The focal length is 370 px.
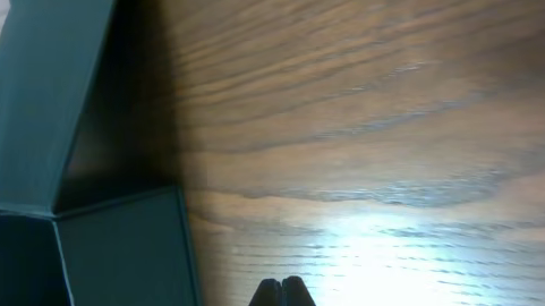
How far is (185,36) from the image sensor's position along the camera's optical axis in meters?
0.220

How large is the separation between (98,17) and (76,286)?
0.147 m

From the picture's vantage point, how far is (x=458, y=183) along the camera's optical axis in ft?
0.471

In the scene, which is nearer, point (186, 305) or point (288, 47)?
point (288, 47)

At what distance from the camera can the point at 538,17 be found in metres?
0.122

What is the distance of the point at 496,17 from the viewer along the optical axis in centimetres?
12.9

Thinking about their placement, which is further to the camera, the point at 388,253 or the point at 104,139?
the point at 104,139

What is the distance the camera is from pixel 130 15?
24.7cm

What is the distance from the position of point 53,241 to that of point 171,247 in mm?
189

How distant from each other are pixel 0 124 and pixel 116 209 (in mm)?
128

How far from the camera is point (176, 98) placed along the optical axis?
0.764 feet

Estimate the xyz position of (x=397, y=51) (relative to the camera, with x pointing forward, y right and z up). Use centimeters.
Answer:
(15.0, 5.1, 4.1)

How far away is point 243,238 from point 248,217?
1.5 cm

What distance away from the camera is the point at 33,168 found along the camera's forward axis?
204mm

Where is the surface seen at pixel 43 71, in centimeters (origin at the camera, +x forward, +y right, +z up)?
(24.0, -14.7, 5.2)

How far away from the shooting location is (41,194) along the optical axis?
0.188 m

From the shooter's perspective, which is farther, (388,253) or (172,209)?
(172,209)

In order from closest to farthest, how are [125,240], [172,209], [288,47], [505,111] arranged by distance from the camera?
[505,111]
[288,47]
[125,240]
[172,209]

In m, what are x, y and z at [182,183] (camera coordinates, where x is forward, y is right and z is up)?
(0.241, -0.058, -0.020)

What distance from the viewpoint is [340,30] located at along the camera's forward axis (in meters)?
0.164

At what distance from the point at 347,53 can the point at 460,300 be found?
11.6cm

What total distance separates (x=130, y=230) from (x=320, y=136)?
0.123 m

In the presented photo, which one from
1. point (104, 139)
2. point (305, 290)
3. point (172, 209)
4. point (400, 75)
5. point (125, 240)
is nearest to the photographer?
point (305, 290)
